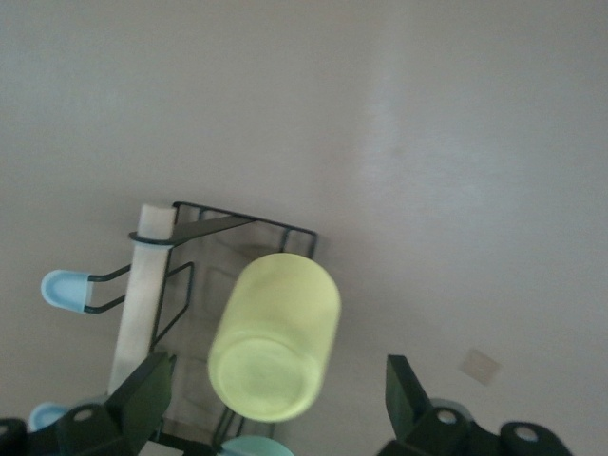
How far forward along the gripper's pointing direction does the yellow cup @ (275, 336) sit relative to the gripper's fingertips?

1.6cm

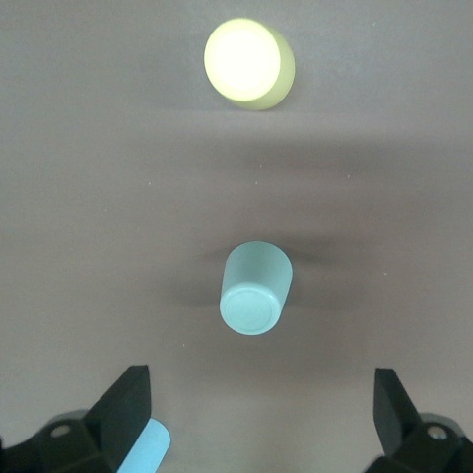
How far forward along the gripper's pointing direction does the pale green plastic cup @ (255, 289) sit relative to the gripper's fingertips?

18.1cm

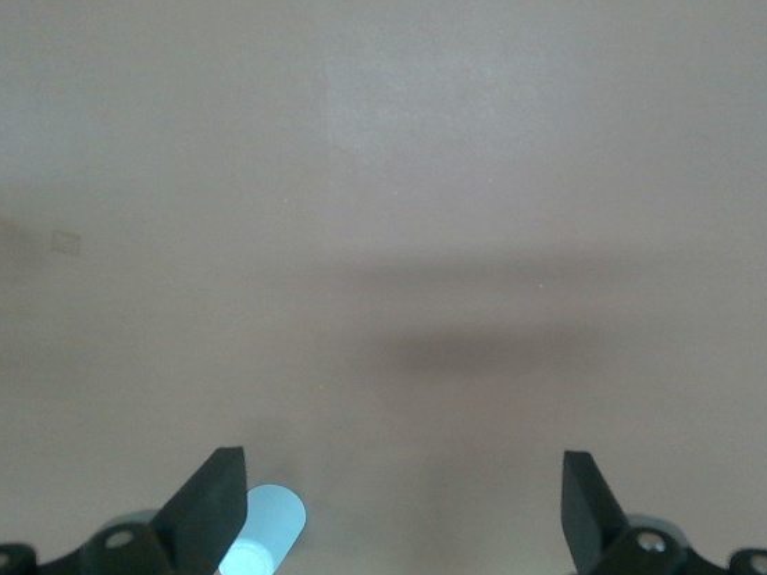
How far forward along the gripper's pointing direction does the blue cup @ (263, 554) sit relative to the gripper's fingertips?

31.1cm

